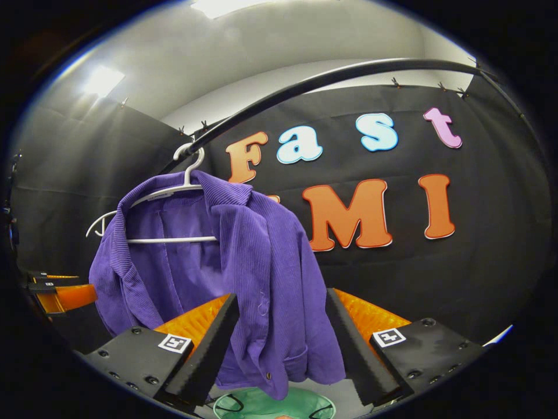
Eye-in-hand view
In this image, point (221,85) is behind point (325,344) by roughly 2119 mm.
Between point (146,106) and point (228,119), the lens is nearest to point (228,119).
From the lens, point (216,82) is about 2259 mm away.
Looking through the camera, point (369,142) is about 742 mm away.
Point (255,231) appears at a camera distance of 248 mm.
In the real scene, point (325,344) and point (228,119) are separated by 451 mm, point to point.
